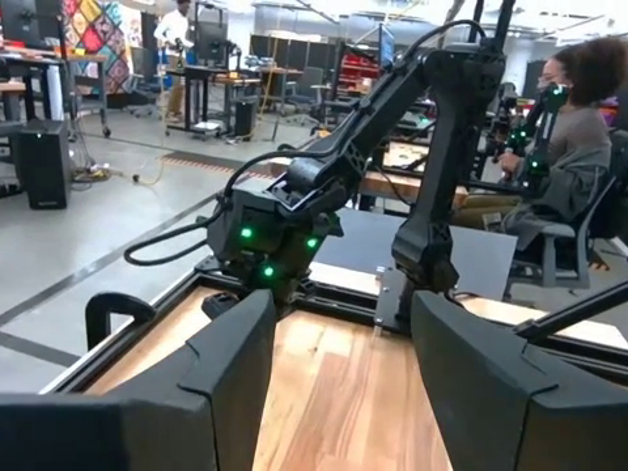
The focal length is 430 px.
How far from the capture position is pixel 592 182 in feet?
5.550

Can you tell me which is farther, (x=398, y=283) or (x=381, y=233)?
(x=381, y=233)

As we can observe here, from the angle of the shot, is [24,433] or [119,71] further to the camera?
[119,71]

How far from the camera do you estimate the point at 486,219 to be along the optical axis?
178.0cm

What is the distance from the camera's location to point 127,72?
5497 mm

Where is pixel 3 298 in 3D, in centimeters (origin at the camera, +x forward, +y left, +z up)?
(207.8, 155.2, -31.7)

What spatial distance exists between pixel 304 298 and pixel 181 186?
143.81 inches

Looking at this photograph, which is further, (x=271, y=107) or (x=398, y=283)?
(x=271, y=107)

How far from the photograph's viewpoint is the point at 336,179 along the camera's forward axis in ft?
1.527

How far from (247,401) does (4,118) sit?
449.0 cm

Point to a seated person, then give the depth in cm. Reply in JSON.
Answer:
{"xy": [569, 144], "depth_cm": 173.7}

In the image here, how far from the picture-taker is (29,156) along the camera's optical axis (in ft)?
10.141

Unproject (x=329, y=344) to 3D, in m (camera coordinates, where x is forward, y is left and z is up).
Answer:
(0.618, -0.022, -0.160)

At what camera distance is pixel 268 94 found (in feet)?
18.436

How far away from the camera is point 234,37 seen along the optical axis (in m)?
5.354

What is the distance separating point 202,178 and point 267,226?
4117 mm

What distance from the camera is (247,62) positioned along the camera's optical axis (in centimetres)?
542.3

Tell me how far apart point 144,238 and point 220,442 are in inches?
122.24
